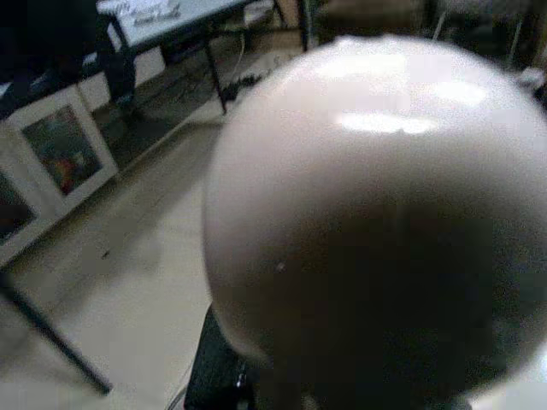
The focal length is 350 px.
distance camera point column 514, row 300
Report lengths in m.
roughly 0.065 meters
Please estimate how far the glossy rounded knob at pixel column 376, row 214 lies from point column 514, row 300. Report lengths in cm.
roughly 3.4 centimeters
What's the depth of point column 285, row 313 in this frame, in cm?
roughly 6.7 centimeters
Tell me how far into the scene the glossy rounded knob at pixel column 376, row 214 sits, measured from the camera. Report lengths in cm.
roughly 5.7 centimeters
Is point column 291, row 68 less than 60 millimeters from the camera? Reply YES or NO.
NO
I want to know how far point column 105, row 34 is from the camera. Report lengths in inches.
roughly 22.0 inches
